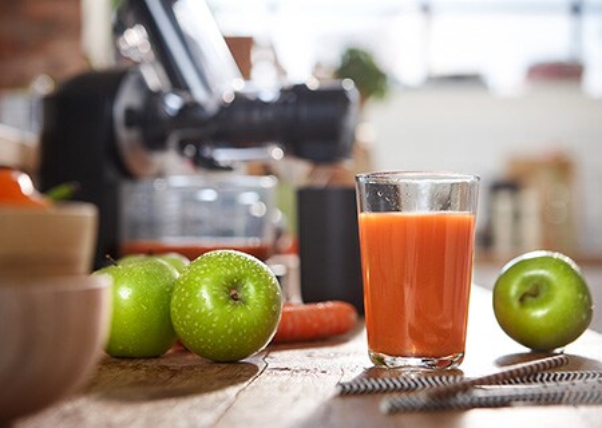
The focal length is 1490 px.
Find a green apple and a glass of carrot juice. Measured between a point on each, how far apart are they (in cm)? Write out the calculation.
Green apple: pixel (226, 305), depth ≈ 101.2 cm
Glass of carrot juice: pixel (416, 265), depth ≈ 100.6 cm
Offset in the image plane ≈ 13.1 cm
Depth offset = 101.2 − 100.6 = 0.6 cm
Total distance = √(offset in the image plane² + depth offset²) = √(13.1² + 0.6²) = 13.1 cm
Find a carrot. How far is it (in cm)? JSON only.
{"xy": [315, 321], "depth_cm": 114.5}
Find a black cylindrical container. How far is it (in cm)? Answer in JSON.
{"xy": [329, 245], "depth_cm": 139.8}
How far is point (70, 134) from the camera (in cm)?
161.5
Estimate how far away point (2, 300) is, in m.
0.719
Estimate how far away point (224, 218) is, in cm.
176.4
